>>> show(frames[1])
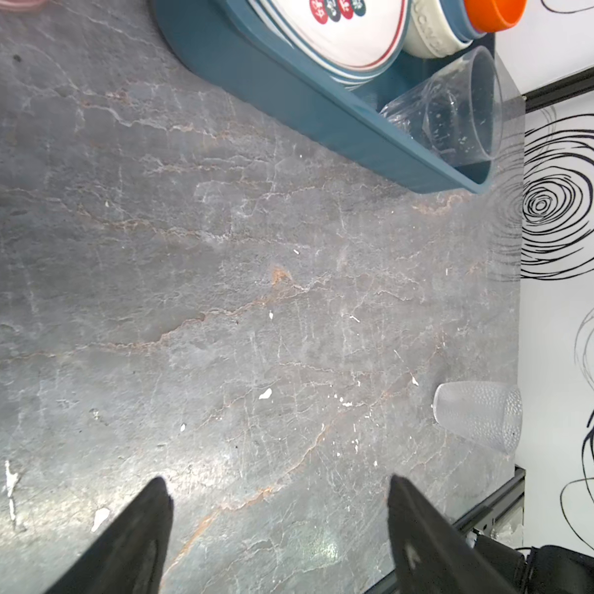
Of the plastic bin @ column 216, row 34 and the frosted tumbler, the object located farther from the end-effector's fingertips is the frosted tumbler.
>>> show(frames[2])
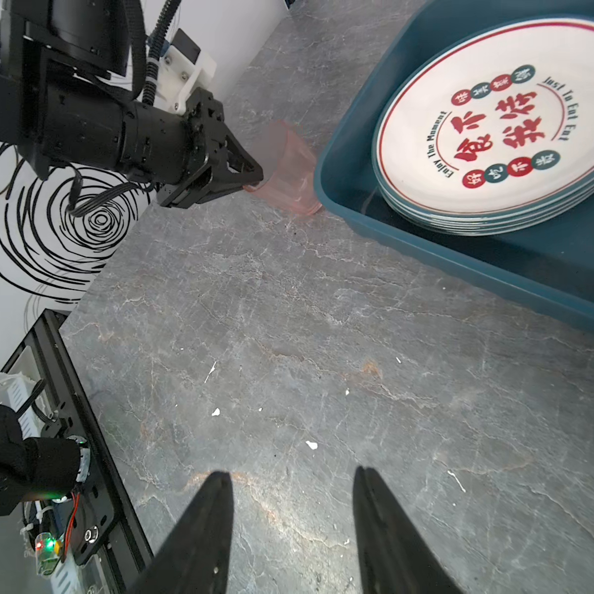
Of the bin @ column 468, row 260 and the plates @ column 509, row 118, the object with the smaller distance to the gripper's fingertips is the bin.
